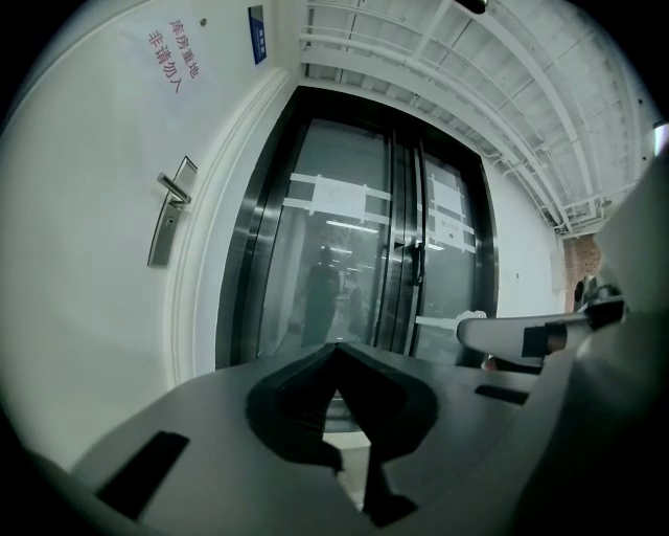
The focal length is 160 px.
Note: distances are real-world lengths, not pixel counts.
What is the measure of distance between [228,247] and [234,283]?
17.1 cm

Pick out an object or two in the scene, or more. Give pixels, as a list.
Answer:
- lock (168, 218)

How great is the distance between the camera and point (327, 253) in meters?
0.857

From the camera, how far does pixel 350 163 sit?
3.082 feet

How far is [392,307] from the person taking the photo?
87.5cm

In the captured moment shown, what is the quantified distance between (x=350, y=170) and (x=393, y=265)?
671 mm

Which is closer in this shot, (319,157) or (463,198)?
(319,157)

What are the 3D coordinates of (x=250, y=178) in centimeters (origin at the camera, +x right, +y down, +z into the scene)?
(-44.0, -46.8, 70.8)

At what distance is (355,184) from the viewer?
925 mm

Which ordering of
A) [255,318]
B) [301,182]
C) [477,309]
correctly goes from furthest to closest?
[477,309] → [301,182] → [255,318]

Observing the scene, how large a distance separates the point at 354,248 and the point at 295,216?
1.258ft

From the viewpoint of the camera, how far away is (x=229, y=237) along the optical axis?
64.7cm

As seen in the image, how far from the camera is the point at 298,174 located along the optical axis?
2.884ft

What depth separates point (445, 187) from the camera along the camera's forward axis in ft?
3.494

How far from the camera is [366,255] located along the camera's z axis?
2.903ft

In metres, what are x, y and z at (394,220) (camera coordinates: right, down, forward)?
(0.354, -0.277, 0.873)

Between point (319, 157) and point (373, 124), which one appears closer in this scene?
point (319, 157)

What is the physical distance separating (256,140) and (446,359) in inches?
72.12
